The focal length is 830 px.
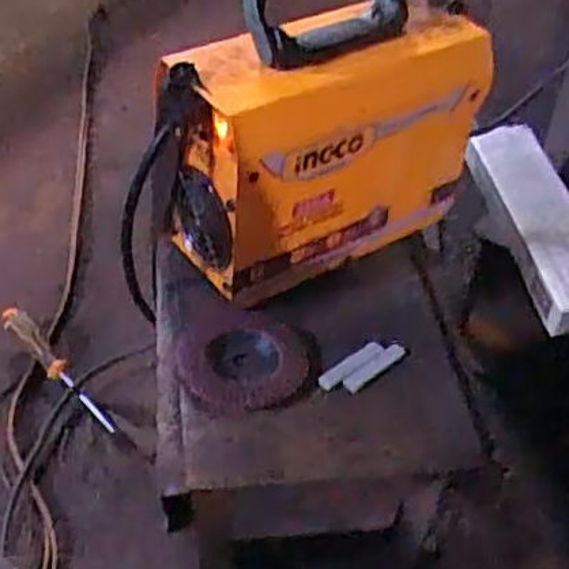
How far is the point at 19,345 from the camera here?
3.261 feet

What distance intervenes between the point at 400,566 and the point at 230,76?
423mm

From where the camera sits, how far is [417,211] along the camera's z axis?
2.463ft

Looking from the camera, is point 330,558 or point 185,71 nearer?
point 185,71

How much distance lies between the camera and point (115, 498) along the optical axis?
924 millimetres

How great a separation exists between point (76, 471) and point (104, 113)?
67.1cm

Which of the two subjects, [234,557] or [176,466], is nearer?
[176,466]

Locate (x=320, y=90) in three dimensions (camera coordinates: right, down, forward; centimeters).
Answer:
(2.5, -13.3, 58.7)

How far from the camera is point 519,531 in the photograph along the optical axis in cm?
87.2

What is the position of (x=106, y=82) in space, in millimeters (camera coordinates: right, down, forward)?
(-280, -316, 1342)

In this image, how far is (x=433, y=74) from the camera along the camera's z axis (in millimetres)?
650

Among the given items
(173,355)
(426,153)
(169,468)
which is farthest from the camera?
(426,153)

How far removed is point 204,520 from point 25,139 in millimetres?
696

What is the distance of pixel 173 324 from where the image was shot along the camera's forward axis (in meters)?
0.658

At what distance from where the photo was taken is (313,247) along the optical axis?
68.9cm

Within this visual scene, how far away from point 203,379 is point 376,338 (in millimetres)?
141

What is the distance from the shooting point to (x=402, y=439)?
581 mm

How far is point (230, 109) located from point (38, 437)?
1.687 ft

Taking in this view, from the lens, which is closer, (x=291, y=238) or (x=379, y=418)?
(x=379, y=418)

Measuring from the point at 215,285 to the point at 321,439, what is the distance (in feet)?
0.568

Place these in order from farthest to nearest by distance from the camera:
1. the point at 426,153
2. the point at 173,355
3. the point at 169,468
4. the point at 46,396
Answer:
1. the point at 46,396
2. the point at 426,153
3. the point at 173,355
4. the point at 169,468

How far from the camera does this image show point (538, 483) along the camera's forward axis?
875 mm

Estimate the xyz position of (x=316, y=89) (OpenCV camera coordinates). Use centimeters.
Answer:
(2.2, -13.3, 58.5)
